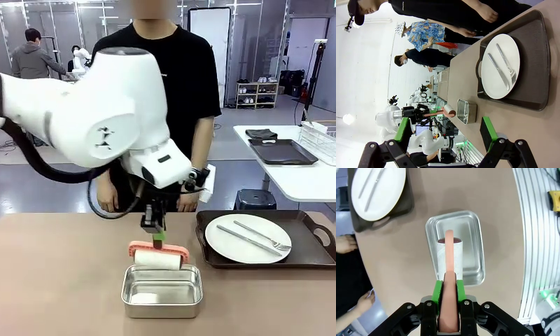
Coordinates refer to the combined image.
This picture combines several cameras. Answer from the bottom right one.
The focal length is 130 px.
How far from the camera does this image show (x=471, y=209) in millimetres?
311

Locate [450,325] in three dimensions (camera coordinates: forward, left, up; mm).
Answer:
(92, -2, -58)

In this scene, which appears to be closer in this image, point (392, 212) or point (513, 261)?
point (513, 261)

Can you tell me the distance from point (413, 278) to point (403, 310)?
13.30 inches

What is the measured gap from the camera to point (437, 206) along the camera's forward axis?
32.9cm

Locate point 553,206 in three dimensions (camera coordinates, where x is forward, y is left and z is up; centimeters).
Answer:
(34.6, -41.2, 18.6)

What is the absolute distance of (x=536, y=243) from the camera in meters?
0.427

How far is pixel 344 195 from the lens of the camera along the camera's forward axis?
2.830 feet

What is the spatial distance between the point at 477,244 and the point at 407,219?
0.217m

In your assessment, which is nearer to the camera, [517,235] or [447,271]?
[447,271]

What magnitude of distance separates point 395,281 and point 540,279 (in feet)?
2.039

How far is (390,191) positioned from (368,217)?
121 millimetres

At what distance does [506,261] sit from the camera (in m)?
0.333

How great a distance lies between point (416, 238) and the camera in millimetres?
372

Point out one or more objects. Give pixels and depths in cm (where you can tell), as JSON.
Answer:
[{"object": "white plate", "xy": [377, 187], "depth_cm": 33.1}, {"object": "small steel pan", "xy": [476, 228]}, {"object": "cleaning roller", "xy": [441, 255], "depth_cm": 19.5}]

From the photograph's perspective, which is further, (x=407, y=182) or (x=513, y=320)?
(x=407, y=182)

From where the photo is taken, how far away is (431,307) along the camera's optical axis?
100 millimetres

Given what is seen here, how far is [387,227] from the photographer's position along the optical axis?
38.2 cm
